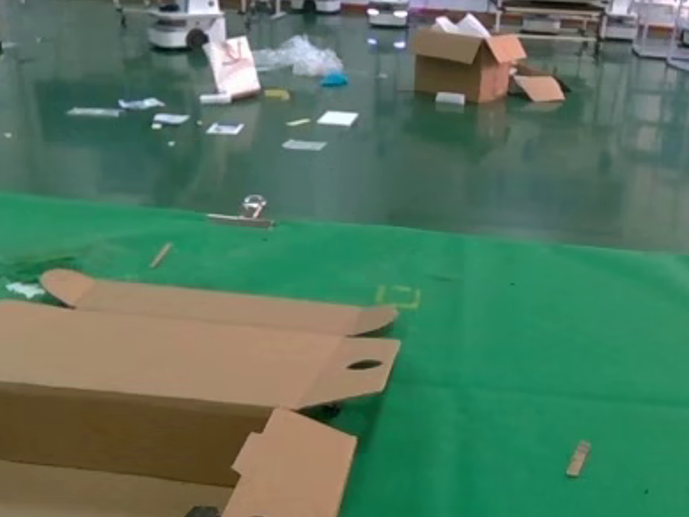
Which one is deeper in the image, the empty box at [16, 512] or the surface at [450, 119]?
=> the surface at [450, 119]
